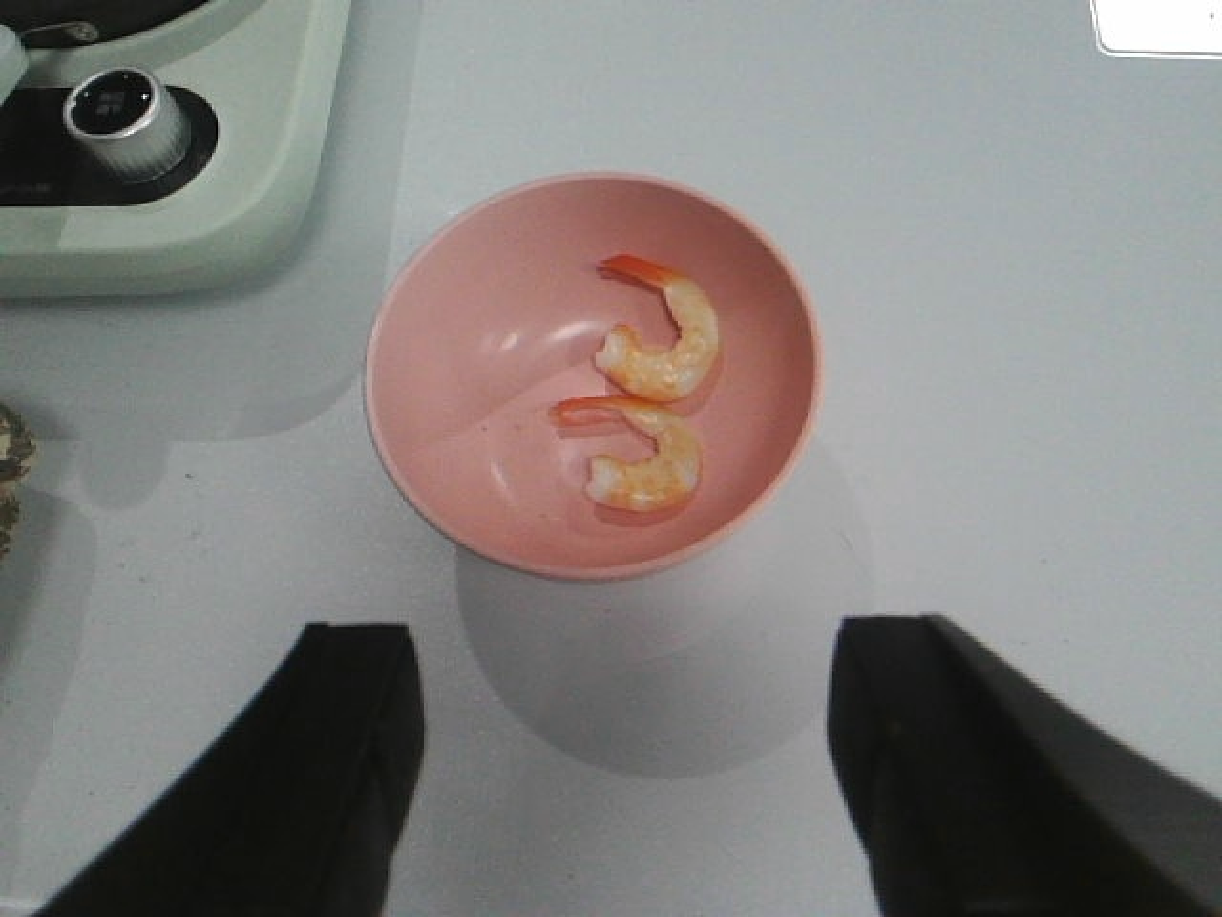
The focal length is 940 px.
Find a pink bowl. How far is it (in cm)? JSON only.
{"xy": [493, 319], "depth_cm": 32.1}
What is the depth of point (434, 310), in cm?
30.1
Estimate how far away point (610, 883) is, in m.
0.27
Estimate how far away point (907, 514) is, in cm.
31.3
